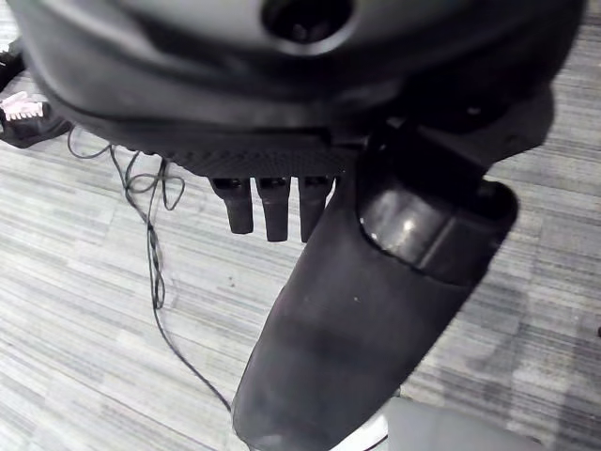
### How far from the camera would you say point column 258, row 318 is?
I'd say 64.7 cm.

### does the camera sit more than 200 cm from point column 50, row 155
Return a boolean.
False

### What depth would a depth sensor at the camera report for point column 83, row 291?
Roughly 76.2 cm.

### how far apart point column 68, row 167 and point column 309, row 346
109.6 cm

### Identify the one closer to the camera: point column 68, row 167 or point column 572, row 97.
Point column 572, row 97 is nearer the lens.

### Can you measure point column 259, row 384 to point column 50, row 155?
116.0 cm

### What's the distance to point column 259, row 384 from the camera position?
Looks like 9.1 cm.

